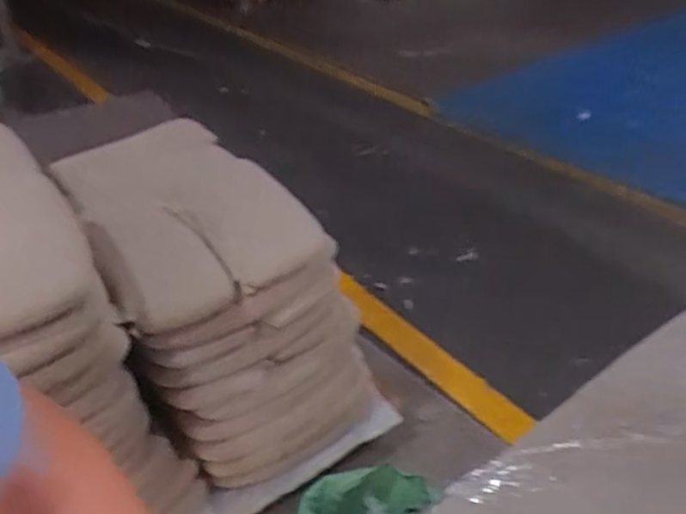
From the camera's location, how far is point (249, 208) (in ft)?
4.62

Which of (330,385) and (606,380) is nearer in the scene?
(606,380)

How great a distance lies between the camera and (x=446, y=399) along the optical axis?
1.84m

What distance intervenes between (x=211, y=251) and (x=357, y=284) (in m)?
0.94

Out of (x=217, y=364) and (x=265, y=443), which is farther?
(x=265, y=443)

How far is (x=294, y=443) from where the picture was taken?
146.5 centimetres

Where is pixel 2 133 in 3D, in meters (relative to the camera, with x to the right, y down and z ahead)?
(-0.783, -0.283, 1.474)

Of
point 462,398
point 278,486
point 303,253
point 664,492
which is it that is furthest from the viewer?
point 462,398

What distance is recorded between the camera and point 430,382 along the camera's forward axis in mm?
1927

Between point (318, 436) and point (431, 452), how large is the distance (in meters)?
0.34

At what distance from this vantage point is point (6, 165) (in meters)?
1.38

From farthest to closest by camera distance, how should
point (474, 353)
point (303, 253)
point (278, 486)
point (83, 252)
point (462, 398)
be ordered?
point (474, 353) → point (462, 398) → point (278, 486) → point (303, 253) → point (83, 252)

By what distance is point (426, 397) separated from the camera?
1.83 metres

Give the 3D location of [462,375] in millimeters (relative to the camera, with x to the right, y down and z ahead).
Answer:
(361, 356, 1933)

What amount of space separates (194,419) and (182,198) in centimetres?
50.1

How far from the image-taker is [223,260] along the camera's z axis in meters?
1.35

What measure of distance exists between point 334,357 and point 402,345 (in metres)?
0.61

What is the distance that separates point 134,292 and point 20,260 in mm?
219

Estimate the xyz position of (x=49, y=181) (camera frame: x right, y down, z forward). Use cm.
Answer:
(-59.7, -15.3, 130.5)

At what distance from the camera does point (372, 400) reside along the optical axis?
5.247 feet

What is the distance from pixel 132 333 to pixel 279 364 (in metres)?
0.35

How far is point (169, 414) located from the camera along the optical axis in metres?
1.37

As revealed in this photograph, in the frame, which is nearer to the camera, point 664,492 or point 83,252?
point 664,492
